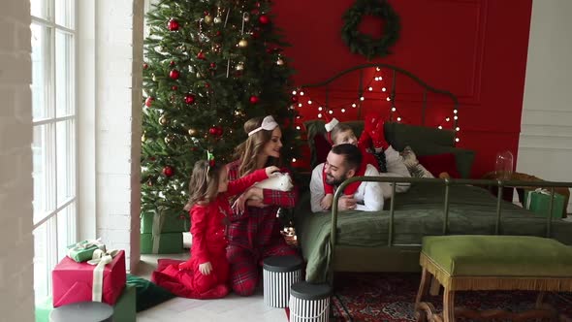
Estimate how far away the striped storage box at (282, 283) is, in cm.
349.8
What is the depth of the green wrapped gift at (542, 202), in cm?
511.7
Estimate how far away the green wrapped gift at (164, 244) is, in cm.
455.9
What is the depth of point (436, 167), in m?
4.89
